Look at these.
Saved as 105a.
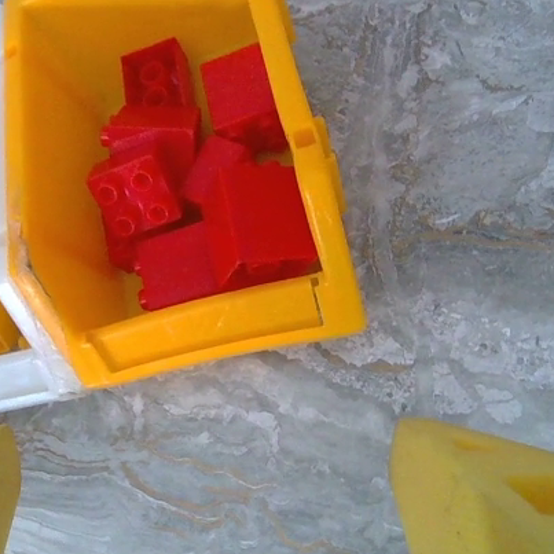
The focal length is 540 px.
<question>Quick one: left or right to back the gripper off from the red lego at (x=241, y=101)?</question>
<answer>Left</answer>
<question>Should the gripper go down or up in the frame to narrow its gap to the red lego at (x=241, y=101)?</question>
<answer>Up</answer>
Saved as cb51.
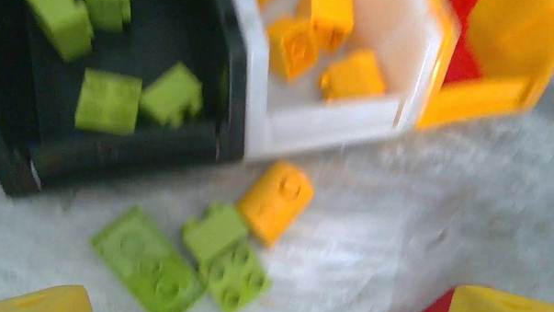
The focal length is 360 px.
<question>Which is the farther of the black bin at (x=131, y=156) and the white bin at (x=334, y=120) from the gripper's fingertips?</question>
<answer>The white bin</answer>
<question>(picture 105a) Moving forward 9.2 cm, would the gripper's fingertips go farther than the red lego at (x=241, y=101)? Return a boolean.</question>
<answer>False</answer>
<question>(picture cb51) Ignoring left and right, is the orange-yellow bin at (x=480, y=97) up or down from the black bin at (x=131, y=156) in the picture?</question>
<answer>Up</answer>
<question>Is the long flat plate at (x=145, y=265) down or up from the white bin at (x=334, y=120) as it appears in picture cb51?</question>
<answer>Down</answer>
